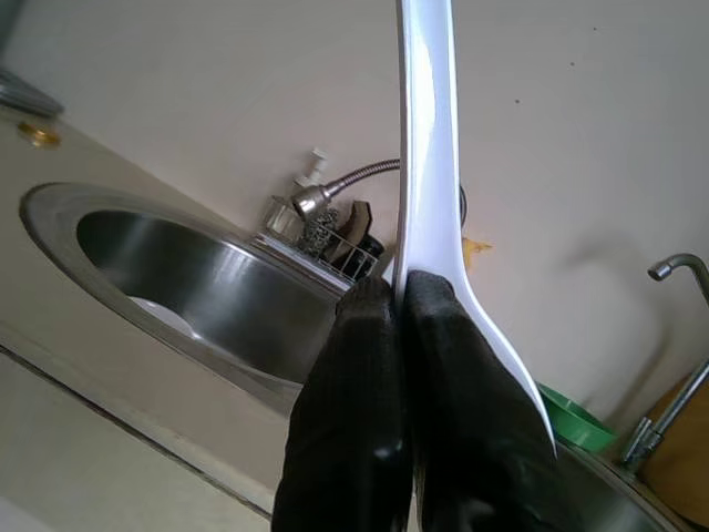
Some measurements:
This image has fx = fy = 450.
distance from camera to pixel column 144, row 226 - 0.589 metres
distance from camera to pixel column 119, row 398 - 0.220 metres
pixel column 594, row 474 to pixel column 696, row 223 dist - 0.484 metres
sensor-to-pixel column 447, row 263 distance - 0.104 metres
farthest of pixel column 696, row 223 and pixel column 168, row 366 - pixel column 696, row 223
